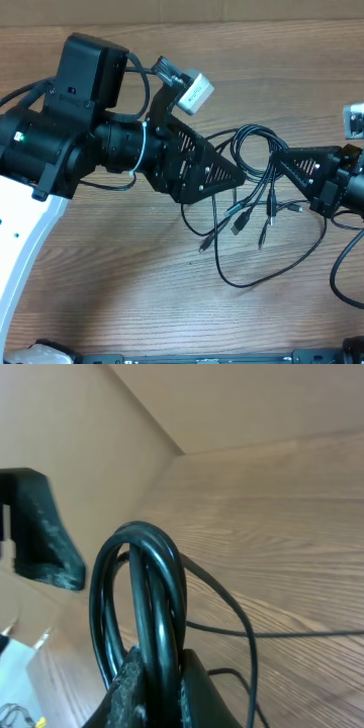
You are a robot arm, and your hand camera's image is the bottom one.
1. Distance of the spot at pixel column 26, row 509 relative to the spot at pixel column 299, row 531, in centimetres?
47
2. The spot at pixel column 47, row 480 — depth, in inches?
8
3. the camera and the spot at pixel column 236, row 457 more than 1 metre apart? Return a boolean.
False
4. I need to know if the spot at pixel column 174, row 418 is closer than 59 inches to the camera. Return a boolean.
True
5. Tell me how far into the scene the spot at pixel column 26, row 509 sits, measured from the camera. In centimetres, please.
18
